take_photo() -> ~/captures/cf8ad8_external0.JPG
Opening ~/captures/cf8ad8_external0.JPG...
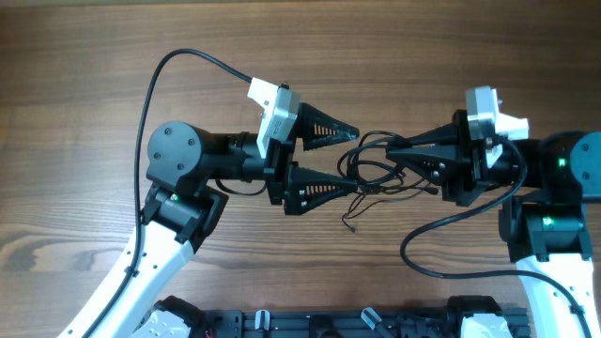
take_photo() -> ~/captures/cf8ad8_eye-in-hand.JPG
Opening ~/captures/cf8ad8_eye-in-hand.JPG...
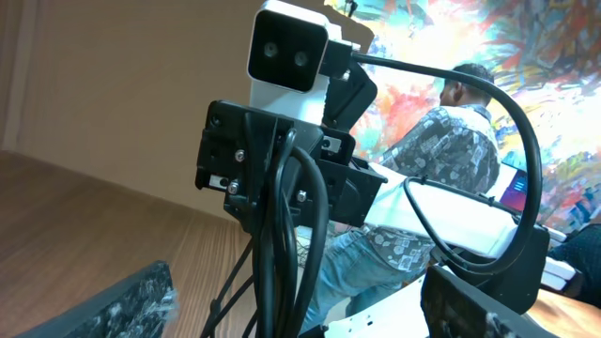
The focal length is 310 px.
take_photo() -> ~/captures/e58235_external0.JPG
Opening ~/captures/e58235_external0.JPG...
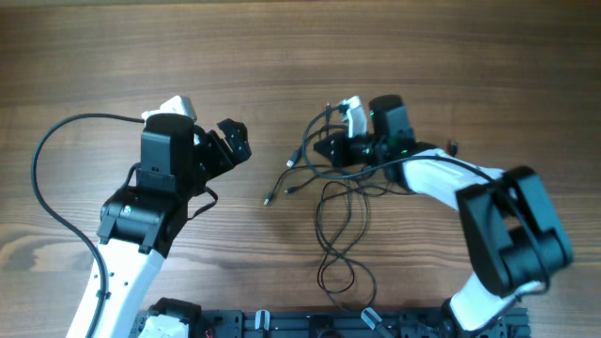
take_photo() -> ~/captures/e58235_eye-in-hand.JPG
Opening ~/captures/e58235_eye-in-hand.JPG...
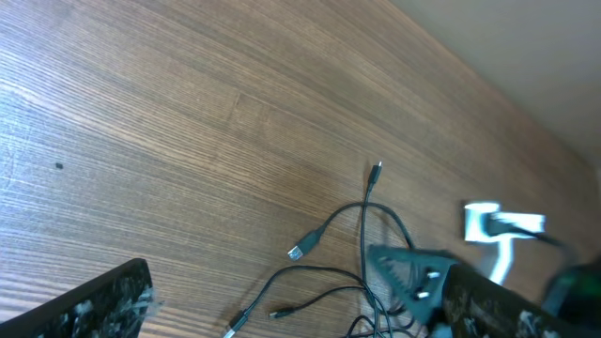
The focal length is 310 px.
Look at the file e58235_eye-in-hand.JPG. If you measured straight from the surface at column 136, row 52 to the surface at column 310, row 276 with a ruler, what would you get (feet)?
Roughly 1 ft in a straight line.

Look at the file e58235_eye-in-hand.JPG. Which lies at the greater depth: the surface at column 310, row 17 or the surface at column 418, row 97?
It's the surface at column 418, row 97.

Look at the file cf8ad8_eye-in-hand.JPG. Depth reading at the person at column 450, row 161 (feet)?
It's 3 ft away.

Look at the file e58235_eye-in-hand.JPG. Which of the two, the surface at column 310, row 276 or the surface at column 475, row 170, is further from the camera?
It would be the surface at column 475, row 170.

